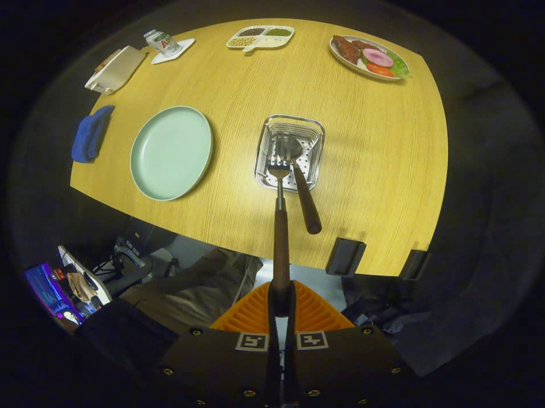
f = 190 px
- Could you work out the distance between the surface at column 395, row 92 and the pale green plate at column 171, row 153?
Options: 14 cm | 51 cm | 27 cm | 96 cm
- 51 cm
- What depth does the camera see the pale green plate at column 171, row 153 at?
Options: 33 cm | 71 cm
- 33 cm
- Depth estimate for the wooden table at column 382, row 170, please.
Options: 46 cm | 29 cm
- 29 cm
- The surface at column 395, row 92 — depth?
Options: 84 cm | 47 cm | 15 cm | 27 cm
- 27 cm
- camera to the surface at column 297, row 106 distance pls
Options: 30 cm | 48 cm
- 30 cm
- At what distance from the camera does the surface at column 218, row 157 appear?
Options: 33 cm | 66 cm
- 33 cm
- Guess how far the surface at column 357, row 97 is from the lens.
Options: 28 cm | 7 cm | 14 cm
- 28 cm
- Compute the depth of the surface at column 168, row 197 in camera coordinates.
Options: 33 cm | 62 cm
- 33 cm
